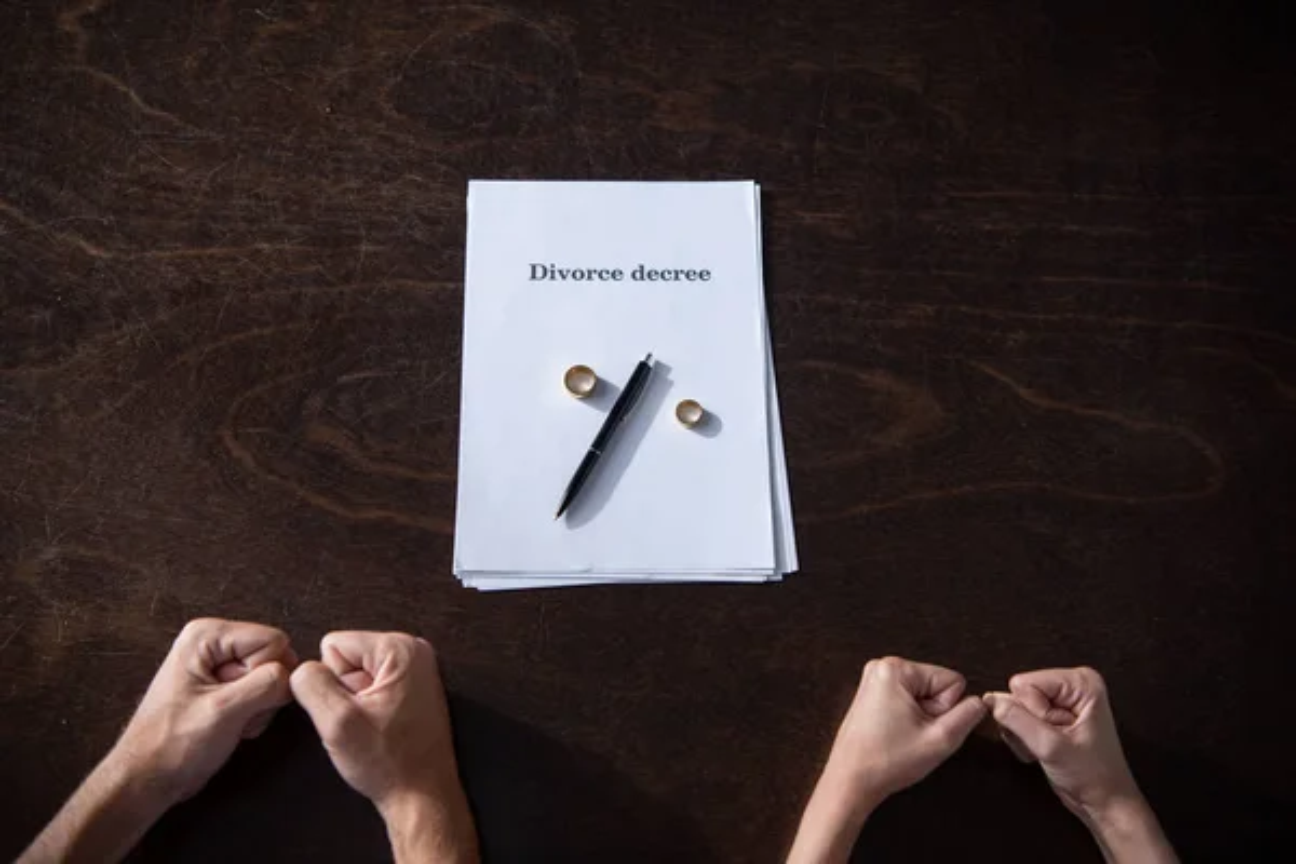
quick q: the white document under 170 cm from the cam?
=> yes
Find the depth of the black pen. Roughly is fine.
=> Depth: 90 cm.
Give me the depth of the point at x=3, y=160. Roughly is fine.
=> It's roughly 94 cm from the lens.
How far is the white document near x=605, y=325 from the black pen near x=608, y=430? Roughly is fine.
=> I get 8 cm.
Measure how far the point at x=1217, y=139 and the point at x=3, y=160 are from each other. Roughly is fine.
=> 93 cm
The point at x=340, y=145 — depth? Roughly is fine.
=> 95 cm from the camera.
